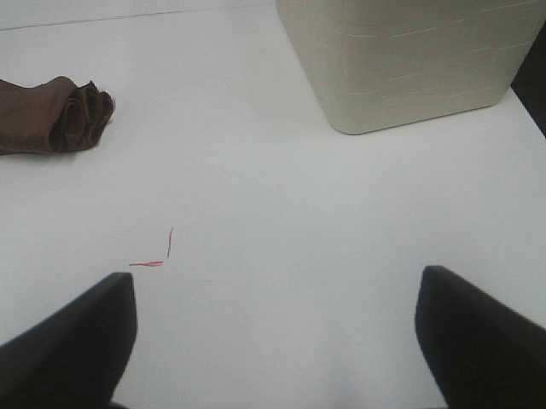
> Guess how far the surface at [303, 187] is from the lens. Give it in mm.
449
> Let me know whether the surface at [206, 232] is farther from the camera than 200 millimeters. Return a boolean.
true
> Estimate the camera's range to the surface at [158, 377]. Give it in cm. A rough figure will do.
34
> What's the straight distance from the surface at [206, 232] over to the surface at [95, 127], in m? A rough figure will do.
0.21
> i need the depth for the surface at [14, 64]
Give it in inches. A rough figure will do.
24
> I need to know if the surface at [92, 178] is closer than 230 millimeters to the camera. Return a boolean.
false
